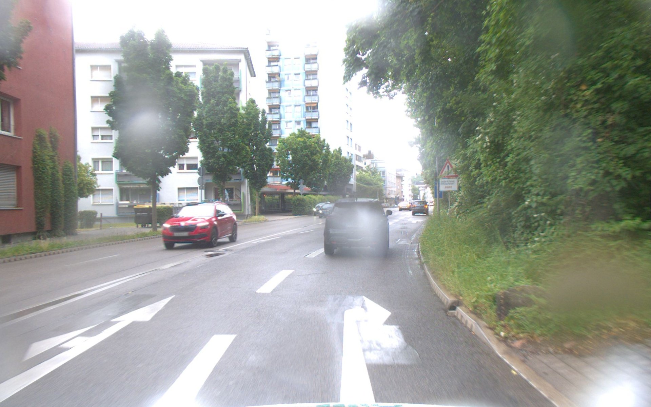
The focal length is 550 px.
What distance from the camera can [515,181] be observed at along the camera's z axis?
1017 centimetres

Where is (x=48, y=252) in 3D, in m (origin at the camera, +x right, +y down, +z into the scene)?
(-9.50, 1.69, 18.43)

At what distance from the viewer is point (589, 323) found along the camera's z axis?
5.75 metres

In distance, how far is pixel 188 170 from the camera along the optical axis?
52.0m

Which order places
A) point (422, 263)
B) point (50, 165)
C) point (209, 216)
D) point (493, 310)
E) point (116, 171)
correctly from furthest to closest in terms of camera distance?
point (116, 171) > point (50, 165) > point (209, 216) > point (422, 263) > point (493, 310)

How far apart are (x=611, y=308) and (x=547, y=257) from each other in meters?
1.77

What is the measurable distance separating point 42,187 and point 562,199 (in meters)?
22.6

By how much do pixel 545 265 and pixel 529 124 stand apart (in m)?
2.66

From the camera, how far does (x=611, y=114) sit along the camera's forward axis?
6.94m

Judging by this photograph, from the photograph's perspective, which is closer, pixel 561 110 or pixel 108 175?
pixel 561 110

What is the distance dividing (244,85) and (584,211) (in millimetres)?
47471

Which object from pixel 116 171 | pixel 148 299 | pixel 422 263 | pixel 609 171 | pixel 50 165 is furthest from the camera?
pixel 116 171

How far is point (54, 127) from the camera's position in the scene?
1005 inches

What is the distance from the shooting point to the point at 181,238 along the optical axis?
18945mm

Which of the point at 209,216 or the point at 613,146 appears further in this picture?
the point at 209,216

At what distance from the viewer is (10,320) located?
7180 mm

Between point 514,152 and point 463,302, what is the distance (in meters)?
3.39

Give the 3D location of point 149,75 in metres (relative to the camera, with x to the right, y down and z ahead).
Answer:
(-9.39, -6.14, 28.25)

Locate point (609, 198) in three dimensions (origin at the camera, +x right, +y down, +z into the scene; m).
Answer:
(3.64, -0.02, 7.16)

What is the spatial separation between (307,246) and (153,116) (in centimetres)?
1276

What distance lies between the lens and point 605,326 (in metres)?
5.62

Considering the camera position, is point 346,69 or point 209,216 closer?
point 346,69

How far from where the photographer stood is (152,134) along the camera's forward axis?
88.7 feet
